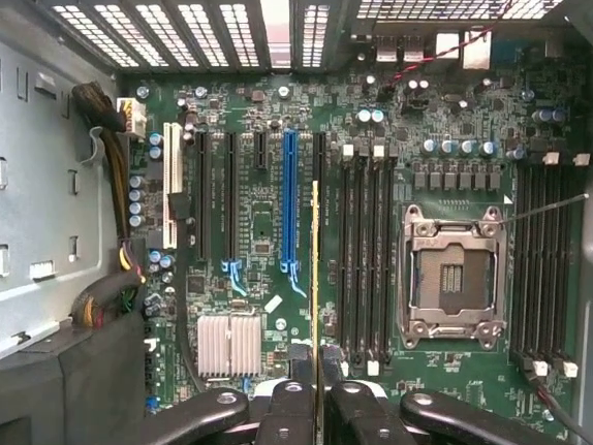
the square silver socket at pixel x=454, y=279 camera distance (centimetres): 28.9
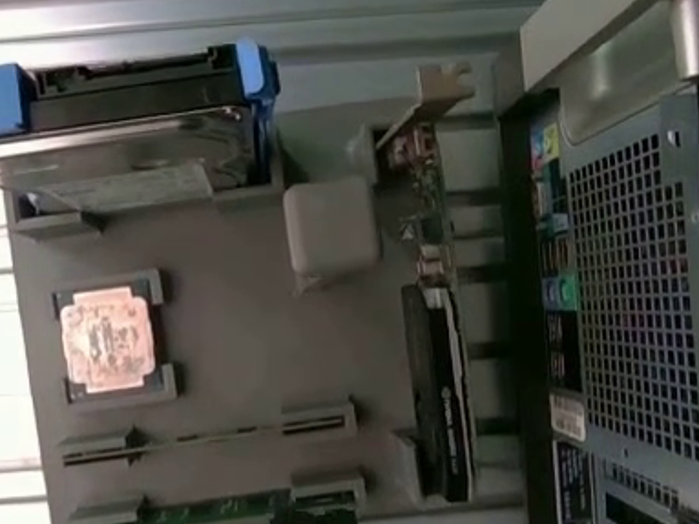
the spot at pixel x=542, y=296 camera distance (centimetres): 36.6
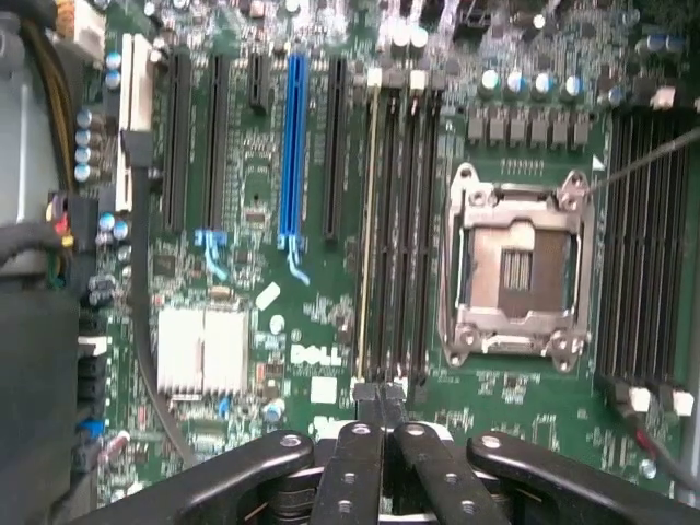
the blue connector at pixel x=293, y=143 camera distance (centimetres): 21.6
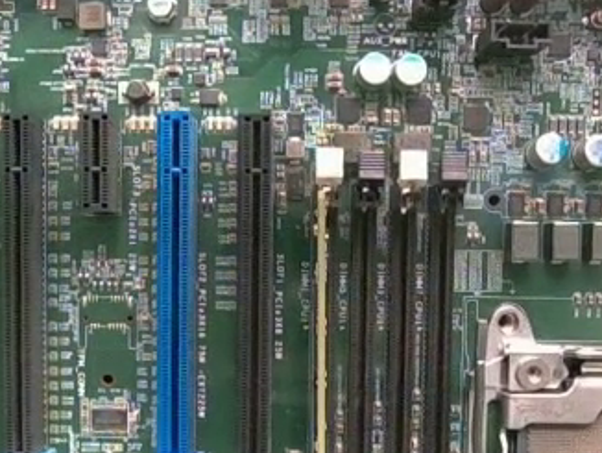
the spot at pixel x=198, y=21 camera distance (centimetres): 19.6
